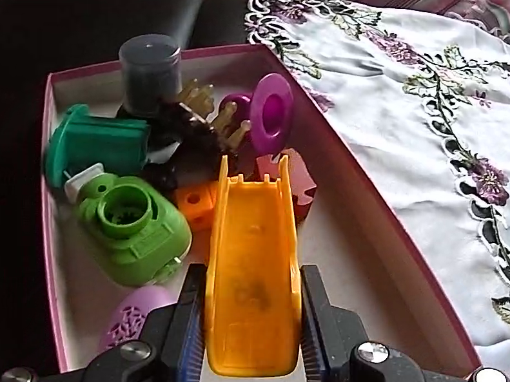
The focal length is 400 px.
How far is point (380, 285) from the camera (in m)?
0.224
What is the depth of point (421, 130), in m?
0.351
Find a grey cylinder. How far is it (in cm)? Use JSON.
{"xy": [149, 71], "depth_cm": 24.7}
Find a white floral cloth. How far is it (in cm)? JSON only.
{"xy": [447, 120], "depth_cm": 37.0}
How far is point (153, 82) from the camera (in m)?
0.252
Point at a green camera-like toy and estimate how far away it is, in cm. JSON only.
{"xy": [133, 229], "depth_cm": 18.7}
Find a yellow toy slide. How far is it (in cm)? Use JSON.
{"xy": [252, 268], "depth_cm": 11.1}
